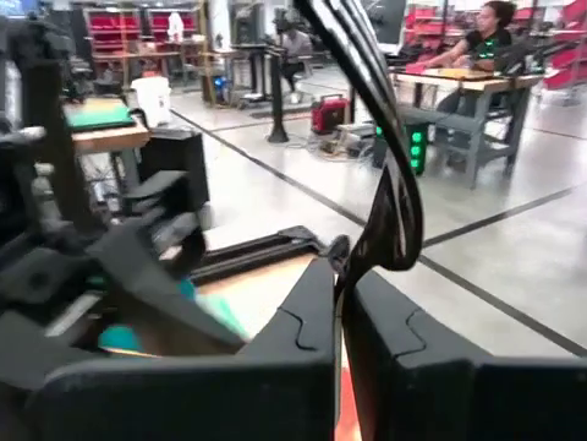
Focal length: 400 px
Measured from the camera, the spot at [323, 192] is 3.357 m away.
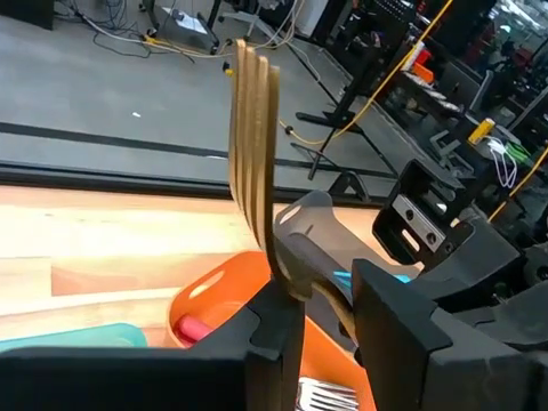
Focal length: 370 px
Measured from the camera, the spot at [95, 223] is 0.431 m away.
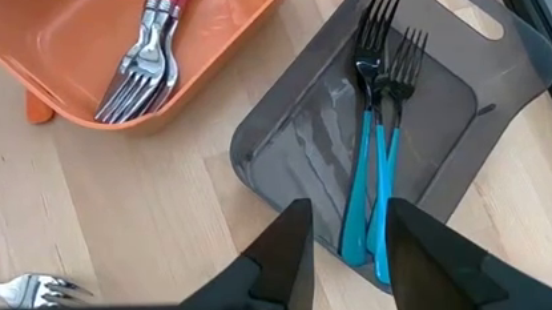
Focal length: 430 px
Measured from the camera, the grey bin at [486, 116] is 0.330 m away.
